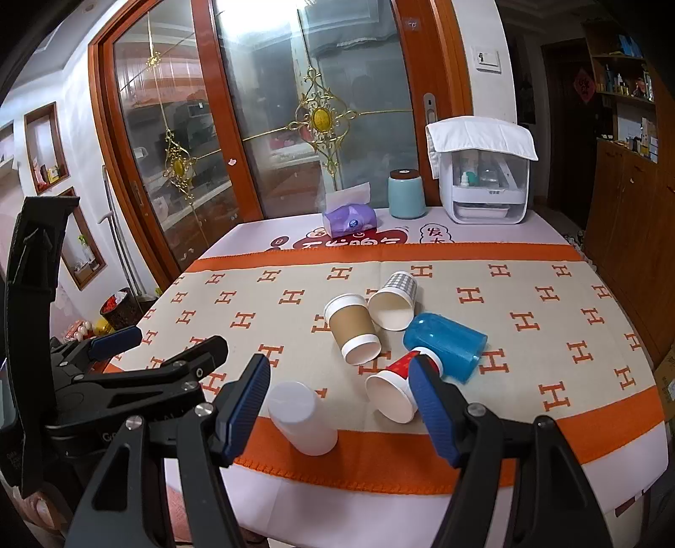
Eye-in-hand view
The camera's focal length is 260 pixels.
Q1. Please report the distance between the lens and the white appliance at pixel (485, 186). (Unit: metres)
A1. Its depth is about 0.566 metres.

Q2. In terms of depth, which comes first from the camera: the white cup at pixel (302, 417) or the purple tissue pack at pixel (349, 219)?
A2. The white cup is closer.

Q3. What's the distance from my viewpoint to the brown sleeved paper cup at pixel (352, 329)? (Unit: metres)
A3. Roughly 0.344 metres from the viewpoint.

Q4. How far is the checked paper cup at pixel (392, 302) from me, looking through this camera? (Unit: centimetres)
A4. Somewhere near 38.6 centimetres.

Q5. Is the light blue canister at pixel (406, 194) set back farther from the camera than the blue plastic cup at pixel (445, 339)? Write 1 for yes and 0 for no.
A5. 1

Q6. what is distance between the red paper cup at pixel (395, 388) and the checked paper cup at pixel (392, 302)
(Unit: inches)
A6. They're about 6.3 inches apart.

